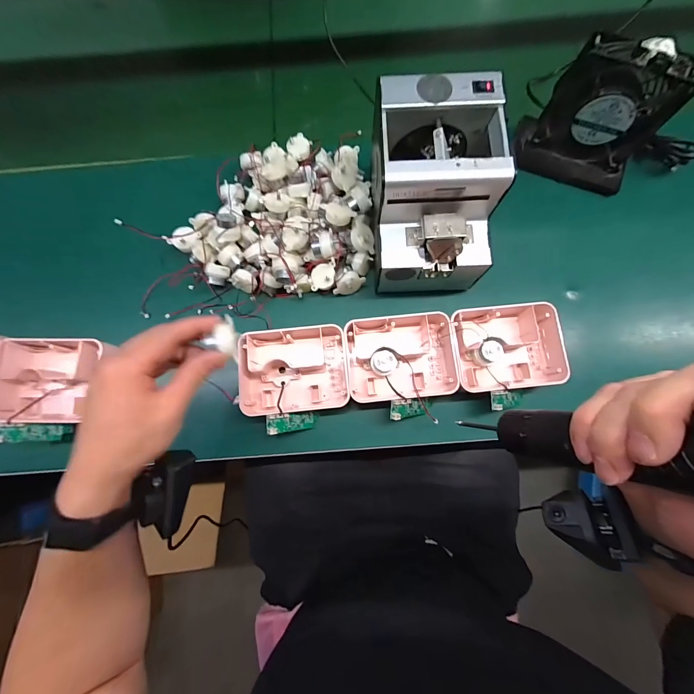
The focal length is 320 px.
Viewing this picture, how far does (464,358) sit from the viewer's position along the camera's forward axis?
397mm

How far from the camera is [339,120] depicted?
1.669ft

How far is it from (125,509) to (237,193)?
382 millimetres

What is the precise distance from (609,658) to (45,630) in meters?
0.64

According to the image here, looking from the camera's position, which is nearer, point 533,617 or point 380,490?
point 380,490

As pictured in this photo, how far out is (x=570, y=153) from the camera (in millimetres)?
442

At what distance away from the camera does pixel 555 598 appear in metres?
0.48

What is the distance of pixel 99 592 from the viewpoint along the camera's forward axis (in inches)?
10.12

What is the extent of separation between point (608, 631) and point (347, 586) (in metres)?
0.36

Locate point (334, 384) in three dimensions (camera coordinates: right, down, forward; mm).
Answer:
(-16, 48, 403)

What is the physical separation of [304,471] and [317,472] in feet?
0.06

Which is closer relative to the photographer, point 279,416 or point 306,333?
point 279,416

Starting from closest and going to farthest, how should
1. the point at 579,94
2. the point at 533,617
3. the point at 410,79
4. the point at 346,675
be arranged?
the point at 346,675
the point at 410,79
the point at 579,94
the point at 533,617

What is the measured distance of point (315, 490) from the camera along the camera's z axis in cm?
44.1

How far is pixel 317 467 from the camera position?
0.45m

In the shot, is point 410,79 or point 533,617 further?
point 533,617

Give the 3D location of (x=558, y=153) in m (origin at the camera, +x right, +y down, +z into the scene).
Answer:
(0.299, -0.273, 0.447)

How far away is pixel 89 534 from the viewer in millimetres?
226

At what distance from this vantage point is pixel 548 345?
1.296 ft

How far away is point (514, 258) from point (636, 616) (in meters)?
0.49

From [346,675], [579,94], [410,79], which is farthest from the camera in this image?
[579,94]

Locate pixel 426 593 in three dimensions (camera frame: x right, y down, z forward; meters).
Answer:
(0.098, 0.302, 0.390)

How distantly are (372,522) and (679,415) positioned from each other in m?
0.38
